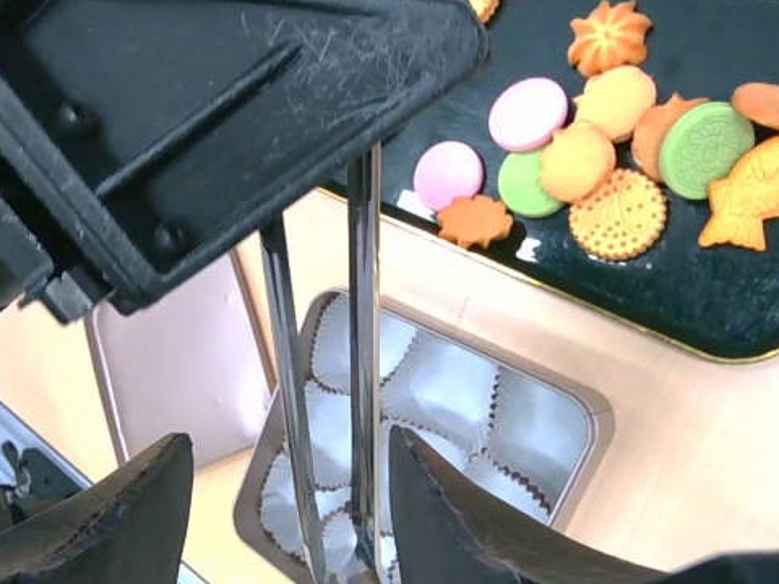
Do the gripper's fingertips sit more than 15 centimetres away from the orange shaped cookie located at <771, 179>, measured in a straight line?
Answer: Yes.
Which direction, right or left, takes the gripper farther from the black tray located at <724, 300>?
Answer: Left.
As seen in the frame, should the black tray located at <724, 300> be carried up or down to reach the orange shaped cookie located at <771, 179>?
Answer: Up.
